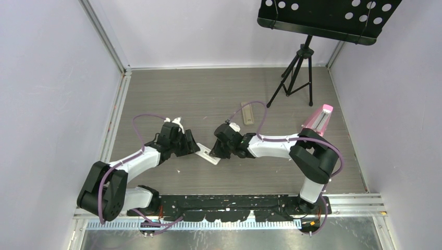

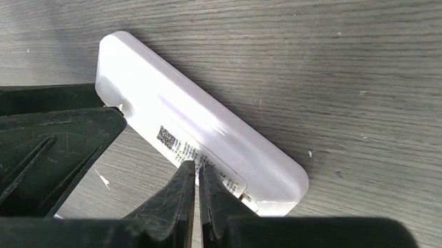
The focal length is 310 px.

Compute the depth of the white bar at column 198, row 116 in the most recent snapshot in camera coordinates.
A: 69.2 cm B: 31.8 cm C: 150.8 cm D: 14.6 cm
D

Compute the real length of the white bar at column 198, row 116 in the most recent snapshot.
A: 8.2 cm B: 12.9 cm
B

